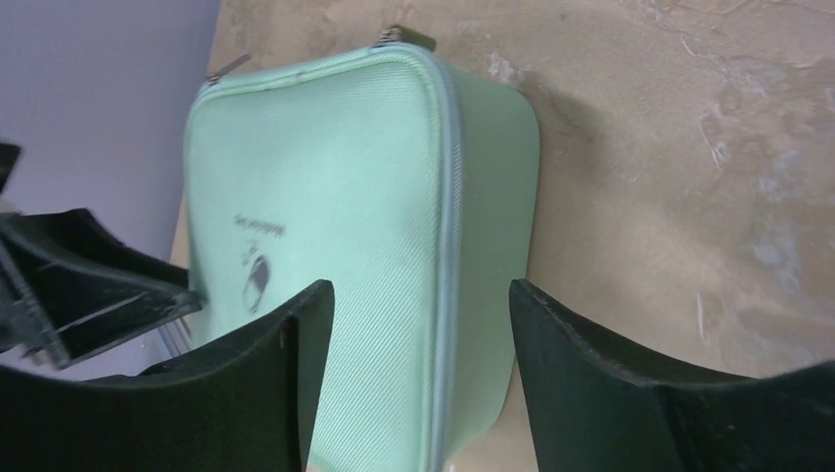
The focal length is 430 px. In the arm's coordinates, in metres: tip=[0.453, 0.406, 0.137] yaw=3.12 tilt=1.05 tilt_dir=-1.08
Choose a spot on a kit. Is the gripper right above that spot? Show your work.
Kit: at (336, 177)
Spot straight below the gripper: (559, 264)
Gap right in the picture ≈ -0.073 m
Gap up in the picture ≈ 0.045 m
Picture right, in the arm's axes = (cos(yaw), sin(yaw)) = (cos(3.12), sin(3.12)) = (-1.000, 0.022)
Picture up, in the arm's axes = (-sin(yaw), cos(yaw)) = (-0.022, -1.000)
Move = gap right · picture right + gap up · picture up = -0.073 · (-1.000, 0.022) + 0.045 · (-0.022, -1.000) = (0.072, -0.047) m
Target = tip + move = (0.453, 0.406) + (0.072, -0.047) = (0.525, 0.359) m
Distance to move = √(0.072² + (-0.047)²) = 0.086 m
Lined up (within 0.02 m)? 0.086 ≥ 0.02, so no
